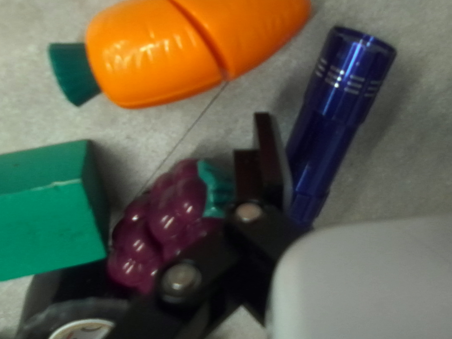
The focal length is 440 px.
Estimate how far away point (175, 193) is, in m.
0.15
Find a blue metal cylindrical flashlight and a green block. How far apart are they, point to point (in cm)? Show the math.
Blue metal cylindrical flashlight: at (358, 56), depth: about 14.3 cm
Green block: at (32, 200), depth: about 14.2 cm
Gap across the image: about 11.5 cm
Depth gap = 14.3 - 14.2 = 0.1 cm
Total distance = sqrt(gap across the image^2 + depth gap^2) = sqrt(11.5^2 + 0.1^2) = 11.5 cm
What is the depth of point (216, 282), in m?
0.10
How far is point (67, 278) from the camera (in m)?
0.17
